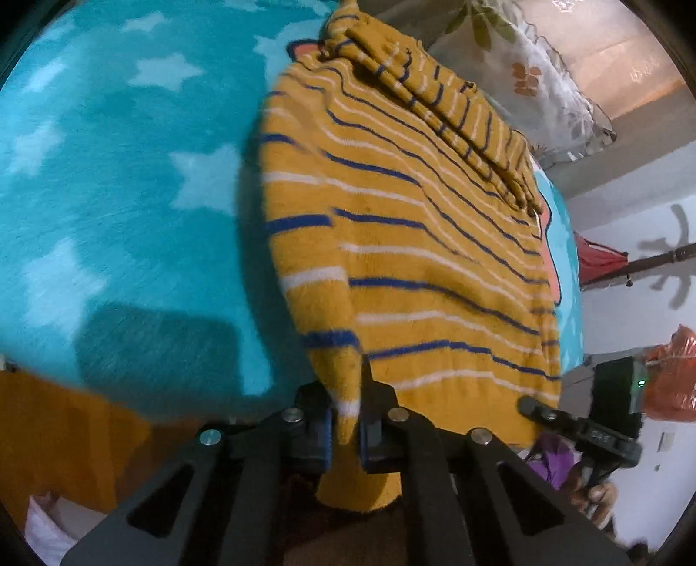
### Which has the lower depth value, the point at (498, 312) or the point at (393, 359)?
point at (393, 359)

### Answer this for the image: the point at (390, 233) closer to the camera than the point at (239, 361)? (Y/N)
N

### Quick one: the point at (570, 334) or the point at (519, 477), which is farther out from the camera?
point at (570, 334)

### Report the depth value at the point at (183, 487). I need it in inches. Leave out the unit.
1.8

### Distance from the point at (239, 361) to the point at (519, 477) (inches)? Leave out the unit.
4.7

